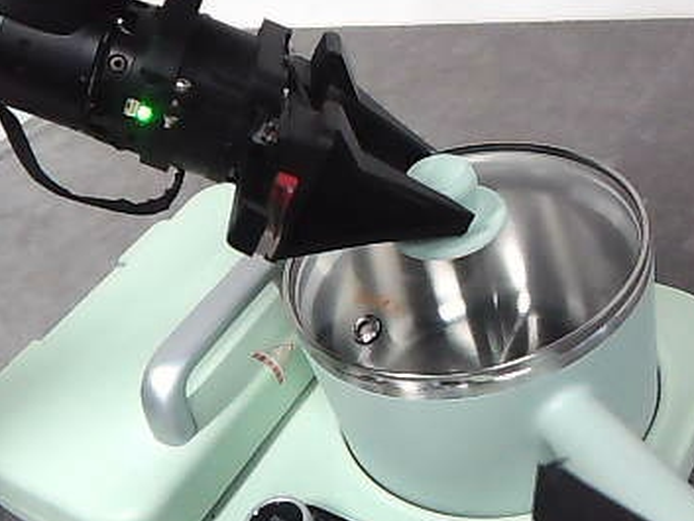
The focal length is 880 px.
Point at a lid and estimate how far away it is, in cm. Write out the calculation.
Pixel: (402, 325)
Opposite edges: (337, 373), (626, 181)
Size in the image = √((626 − 337)² + (373 − 181)²) = 347 px
Physical size ≈ 14.8 cm
Depth = focal length × physical size / size in the image = 880 × 14.8 / 347 = 37.5 cm
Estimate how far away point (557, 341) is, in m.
0.346
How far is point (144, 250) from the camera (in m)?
0.582
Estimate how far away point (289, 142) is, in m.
0.314
